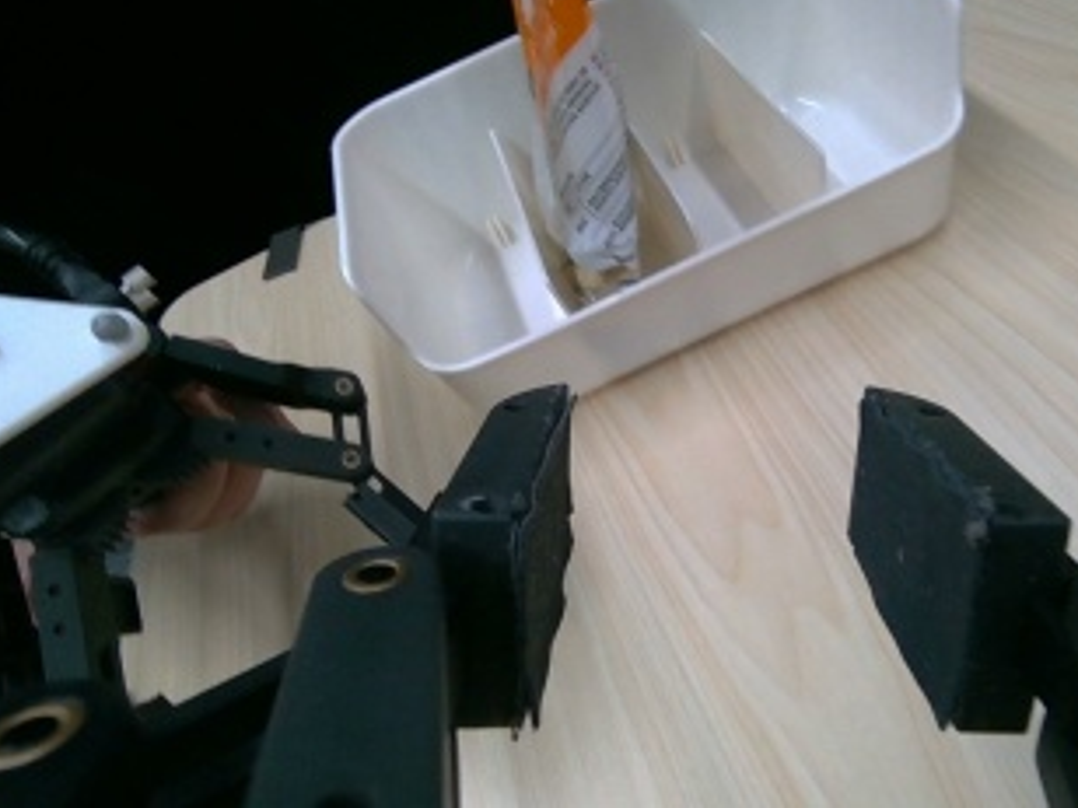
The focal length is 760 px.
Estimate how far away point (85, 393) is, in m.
0.184
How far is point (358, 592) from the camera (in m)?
0.067
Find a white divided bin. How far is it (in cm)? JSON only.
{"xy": [785, 64], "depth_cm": 37.9}
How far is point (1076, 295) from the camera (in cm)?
27.7
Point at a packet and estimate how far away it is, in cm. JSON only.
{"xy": [582, 134], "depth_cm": 28.2}
